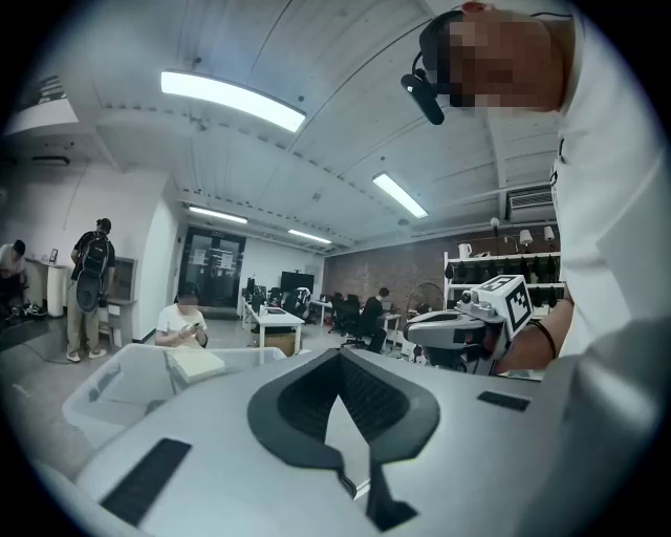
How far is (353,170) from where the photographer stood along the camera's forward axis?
2018 millimetres

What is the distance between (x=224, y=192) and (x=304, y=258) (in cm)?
334.5

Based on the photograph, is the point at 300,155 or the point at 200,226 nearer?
the point at 300,155

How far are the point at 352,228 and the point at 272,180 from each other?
2.358 m

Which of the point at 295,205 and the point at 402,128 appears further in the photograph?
the point at 295,205

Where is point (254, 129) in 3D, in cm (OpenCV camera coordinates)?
(-91.0, -157.3, 133.9)

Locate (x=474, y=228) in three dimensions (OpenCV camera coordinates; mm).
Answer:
(2780, -793, 2501)

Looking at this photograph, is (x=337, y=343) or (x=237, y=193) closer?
(x=237, y=193)

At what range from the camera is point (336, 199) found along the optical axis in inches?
111.40

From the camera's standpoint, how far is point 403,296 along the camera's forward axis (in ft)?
11.302

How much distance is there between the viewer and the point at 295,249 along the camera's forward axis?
17.643 ft

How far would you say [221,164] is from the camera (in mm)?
1835

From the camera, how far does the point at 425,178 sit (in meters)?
1.936

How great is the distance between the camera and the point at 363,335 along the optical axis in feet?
10.153

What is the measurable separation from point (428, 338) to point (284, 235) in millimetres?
4728

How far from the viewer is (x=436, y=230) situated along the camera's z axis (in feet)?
10.310

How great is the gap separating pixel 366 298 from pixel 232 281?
407.3cm

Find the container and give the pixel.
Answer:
(121,386)
